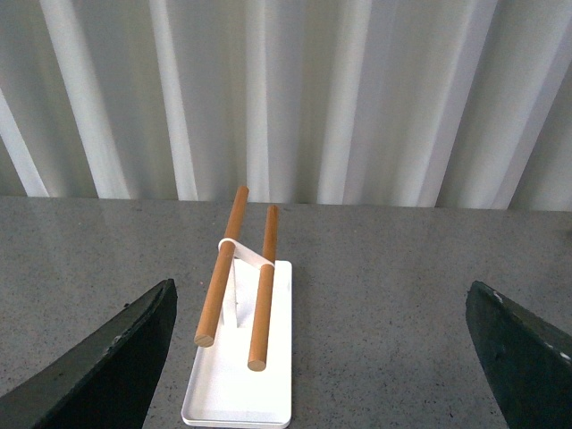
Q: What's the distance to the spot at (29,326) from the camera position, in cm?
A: 42.7 centimetres
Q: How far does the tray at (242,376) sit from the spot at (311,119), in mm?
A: 443 millimetres
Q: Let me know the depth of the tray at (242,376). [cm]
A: 37.8 centimetres
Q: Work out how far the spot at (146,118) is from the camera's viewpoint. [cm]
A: 64.3 centimetres
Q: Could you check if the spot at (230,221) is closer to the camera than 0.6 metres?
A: yes
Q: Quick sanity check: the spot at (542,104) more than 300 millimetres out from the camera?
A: yes
